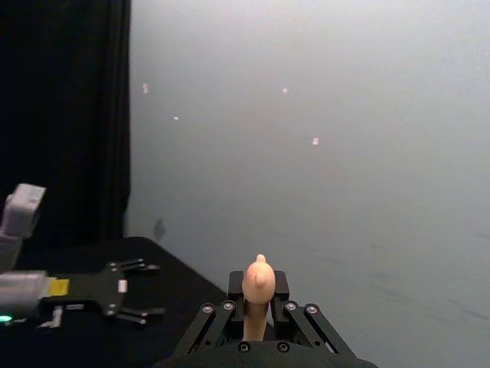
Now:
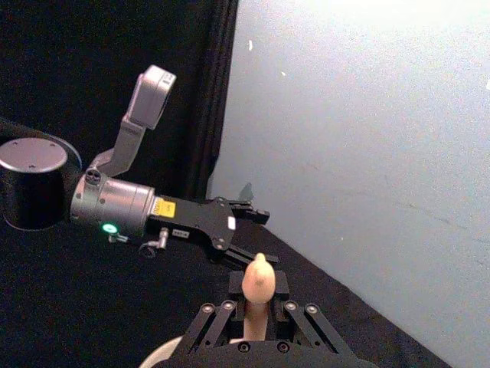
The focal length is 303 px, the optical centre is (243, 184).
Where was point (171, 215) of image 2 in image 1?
[64, 293]
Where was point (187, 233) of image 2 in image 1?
[82, 305]
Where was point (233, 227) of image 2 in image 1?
[123, 289]
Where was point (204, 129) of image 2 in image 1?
[111, 169]
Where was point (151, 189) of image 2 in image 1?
[42, 272]
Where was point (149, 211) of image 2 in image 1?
[41, 295]
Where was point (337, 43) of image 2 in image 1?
[214, 96]
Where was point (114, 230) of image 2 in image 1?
[8, 318]
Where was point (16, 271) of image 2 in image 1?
out of view
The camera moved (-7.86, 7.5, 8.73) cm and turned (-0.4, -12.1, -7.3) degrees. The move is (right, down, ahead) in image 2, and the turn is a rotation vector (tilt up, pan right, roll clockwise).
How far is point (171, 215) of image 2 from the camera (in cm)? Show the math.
In image 1: (64, 293)
Lens distortion: small
Corrected for the turn = (64, 293) rotated by (0.4, 12.1, 7.3) degrees = (131, 263)
Parallax in y = 263 - 215 = 48 px
Pixels from centre = 263 - 184 = 79 px
Depth = (focal length * move down - pixels from centre * move ahead) / parallax = (303 * 7.5 - 79 * 8.73) / 48 = (2272.5 - 689.67) / 48 = 1582.83 / 48 = 33.0 cm
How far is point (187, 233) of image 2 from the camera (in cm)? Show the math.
In image 1: (82, 305)
Lens distortion: small
Corrected for the turn = (82, 305) rotated by (0.4, 12.1, 7.3) degrees = (145, 277)
Parallax in y = 277 - 233 = 44 px
Pixels from centre = 277 - 184 = 93 px
Depth = (focal length * move down - pixels from centre * move ahead) / parallax = (303 * 7.5 - 93 * 8.73) / 44 = (2272.5 - 811.89) / 44 = 1460.61 / 44 = 33.2 cm
